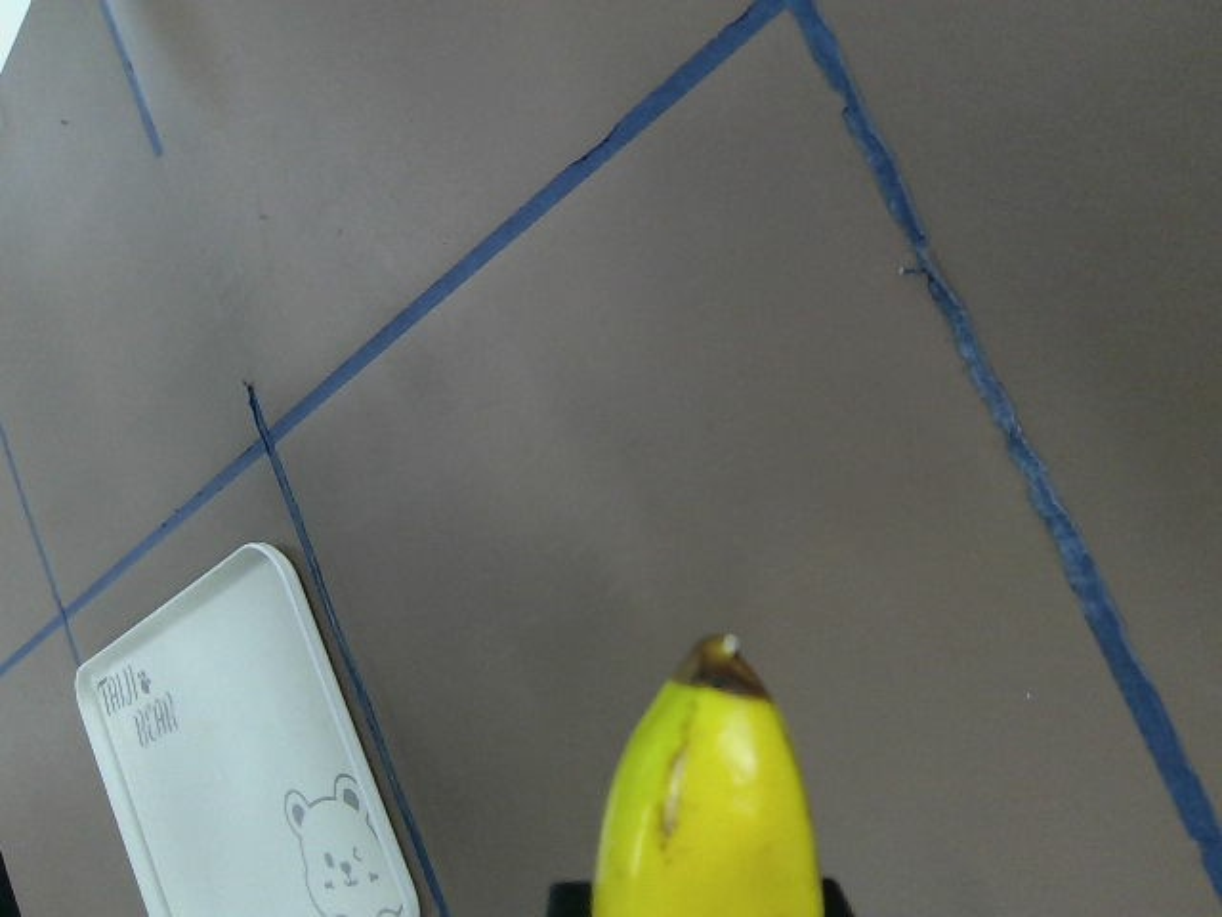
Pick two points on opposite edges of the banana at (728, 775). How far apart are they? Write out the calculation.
Real size ≈ 2.7 cm
Edges: (615, 775), (799, 775)
Size in the image = 799 - 615 = 184 px
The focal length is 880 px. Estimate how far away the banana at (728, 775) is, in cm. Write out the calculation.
Distance from the camera = focal length × real size / size in the image = 880 × 2.7 / 184 = 12.9 cm
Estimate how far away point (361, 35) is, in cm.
44.5
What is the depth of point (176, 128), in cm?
56.2
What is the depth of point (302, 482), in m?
0.535
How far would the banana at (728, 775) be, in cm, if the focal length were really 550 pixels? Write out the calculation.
Distance from the camera = focal length × real size / size in the image = 550 × 2.7 / 184 = 8.1 cm
